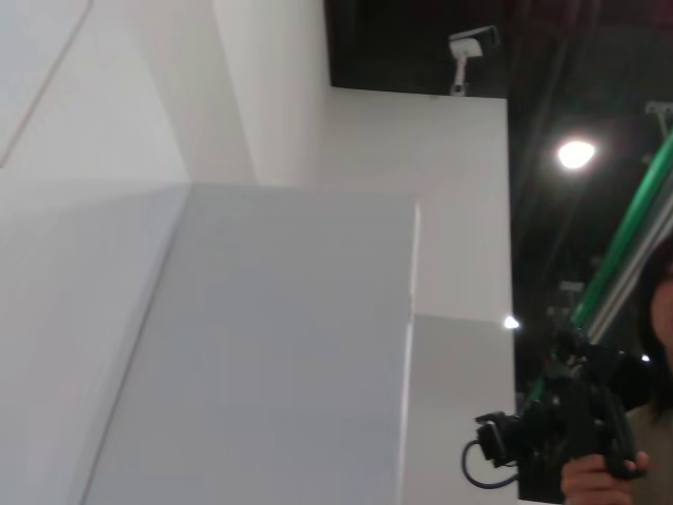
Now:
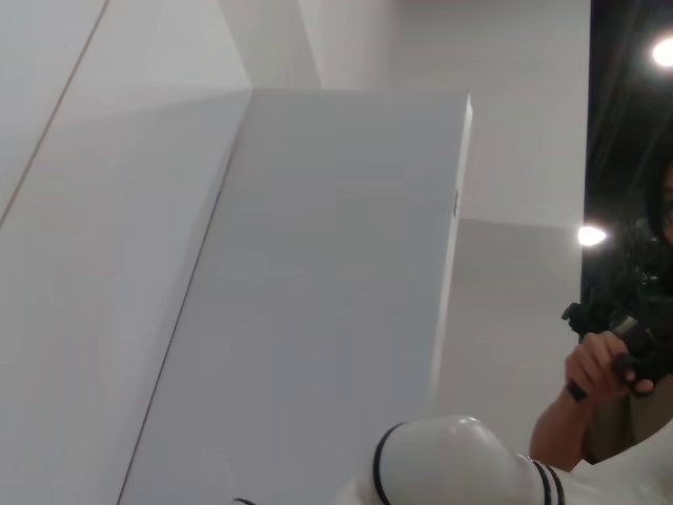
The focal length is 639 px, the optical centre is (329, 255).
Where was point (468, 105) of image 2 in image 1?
[417, 210]
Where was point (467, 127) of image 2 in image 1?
[416, 230]
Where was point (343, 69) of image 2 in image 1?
[277, 162]
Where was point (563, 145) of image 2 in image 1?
[488, 241]
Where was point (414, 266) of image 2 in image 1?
[371, 380]
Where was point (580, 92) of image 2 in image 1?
[502, 190]
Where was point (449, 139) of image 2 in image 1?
[400, 242]
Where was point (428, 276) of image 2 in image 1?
[386, 391]
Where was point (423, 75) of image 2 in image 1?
[352, 169]
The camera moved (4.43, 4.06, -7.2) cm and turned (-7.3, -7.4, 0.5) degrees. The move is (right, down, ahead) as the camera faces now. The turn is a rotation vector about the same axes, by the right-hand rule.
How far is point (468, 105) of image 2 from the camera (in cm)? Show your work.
Same point in image 1: (417, 210)
Lens distortion: small
Corrected for the turn = (417, 210) rotated by (7.3, 7.4, -0.5) degrees = (505, 123)
Disparity in x = 505 - 468 = 37 px
Pixels from centre = 505 - 329 = 176 px
Depth = (focal length * move right - pixels from centre * move ahead) / disparity = (639 * 4.43 - 176 * (-7.2)) / 37 = (2830.77 - (-1267.2)) / 37 = 4097.97 / 37 = 110.8 cm
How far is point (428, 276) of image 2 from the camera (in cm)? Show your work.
Same point in image 1: (386, 391)
Lens distortion: small
Corrected for the turn = (386, 391) rotated by (7.3, 7.4, -0.5) degrees = (470, 309)
Disparity in x = 470 - 428 = 42 px
Pixels from centre = 470 - 329 = 141 px
Depth = (focal length * move right - pixels from centre * move ahead) / disparity = (639 * 4.43 - 141 * (-7.2)) / 42 = (2830.77 - (-1015.2)) / 42 = 3845.97 / 42 = 91.6 cm
